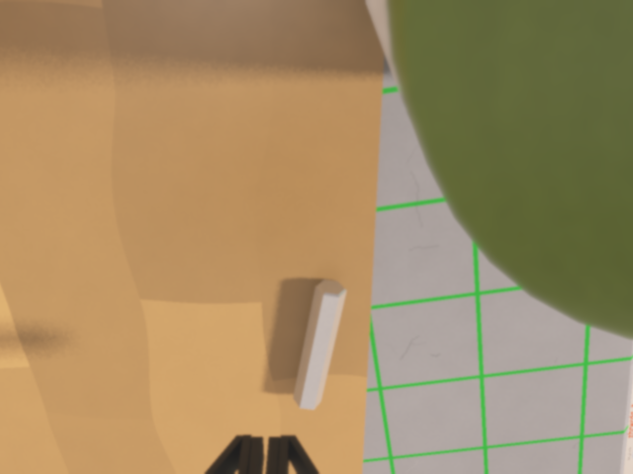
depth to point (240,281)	15.4 centimeters
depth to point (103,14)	12.4 centimeters
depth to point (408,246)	15.0 centimeters
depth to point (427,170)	14.0 centimeters
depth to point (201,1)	12.2 centimeters
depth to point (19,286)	15.5 centimeters
